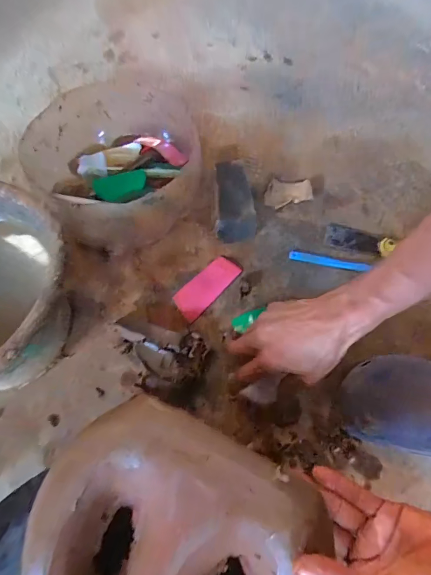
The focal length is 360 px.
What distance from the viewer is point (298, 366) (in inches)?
14.44

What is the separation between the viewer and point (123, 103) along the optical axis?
22.24 inches

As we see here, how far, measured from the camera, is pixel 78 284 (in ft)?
1.691

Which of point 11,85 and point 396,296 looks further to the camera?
point 11,85

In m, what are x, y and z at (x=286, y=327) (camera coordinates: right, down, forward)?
(0.076, 0.043, 0.382)

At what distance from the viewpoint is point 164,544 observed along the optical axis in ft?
0.860

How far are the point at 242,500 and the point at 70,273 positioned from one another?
15.13 inches

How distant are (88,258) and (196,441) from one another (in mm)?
342

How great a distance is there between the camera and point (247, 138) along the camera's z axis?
2.115 feet

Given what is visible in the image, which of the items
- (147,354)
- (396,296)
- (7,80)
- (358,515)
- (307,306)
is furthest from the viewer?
(7,80)

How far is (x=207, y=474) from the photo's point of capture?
10.66 inches

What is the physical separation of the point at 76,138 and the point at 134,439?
0.498 meters

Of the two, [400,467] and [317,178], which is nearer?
[400,467]

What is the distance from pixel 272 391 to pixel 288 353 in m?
0.111

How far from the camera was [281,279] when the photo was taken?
53.2cm

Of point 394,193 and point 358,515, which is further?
point 394,193

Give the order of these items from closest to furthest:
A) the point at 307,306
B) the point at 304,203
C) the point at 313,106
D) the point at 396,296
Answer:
the point at 396,296, the point at 307,306, the point at 304,203, the point at 313,106

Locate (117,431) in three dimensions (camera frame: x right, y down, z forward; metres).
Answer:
(-0.081, 0.120, 0.298)

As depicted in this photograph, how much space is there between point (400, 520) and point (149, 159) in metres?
0.549

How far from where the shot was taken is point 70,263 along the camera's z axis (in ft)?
1.697

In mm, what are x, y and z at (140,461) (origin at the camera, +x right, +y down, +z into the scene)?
(-60, 139, 285)

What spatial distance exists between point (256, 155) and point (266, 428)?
44.3cm

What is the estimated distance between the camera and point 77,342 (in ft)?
1.607
